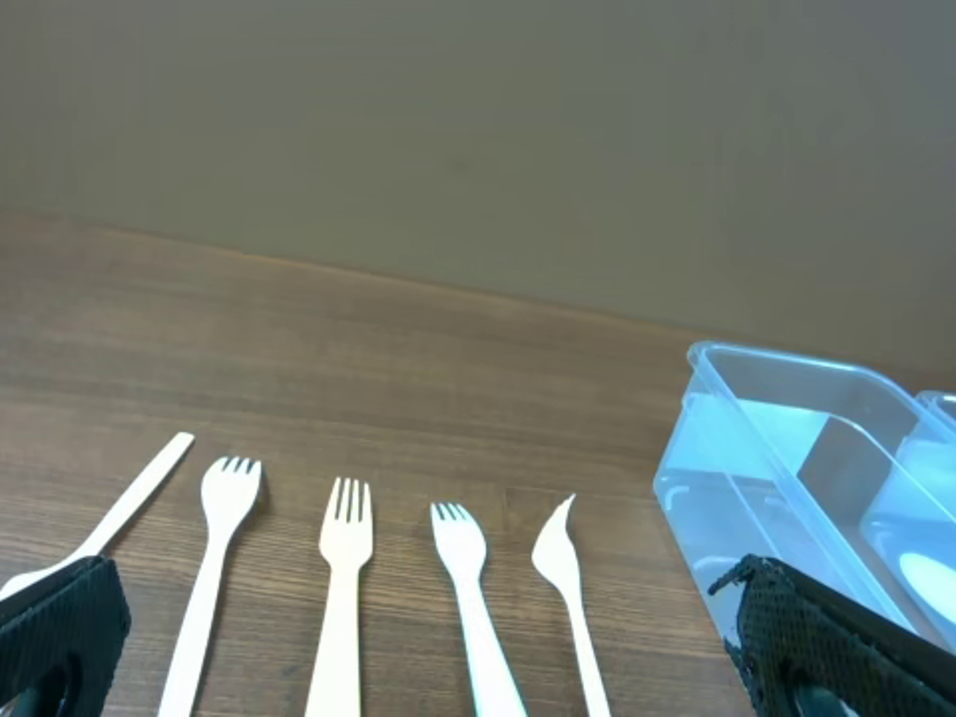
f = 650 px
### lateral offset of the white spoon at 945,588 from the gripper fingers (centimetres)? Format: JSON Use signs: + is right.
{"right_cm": 27.8}

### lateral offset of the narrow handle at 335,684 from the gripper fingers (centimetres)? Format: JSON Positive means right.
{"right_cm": -3.9}

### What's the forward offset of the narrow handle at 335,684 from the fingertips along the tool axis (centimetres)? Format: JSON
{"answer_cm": 10.4}

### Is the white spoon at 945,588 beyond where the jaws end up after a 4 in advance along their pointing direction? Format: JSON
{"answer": true}

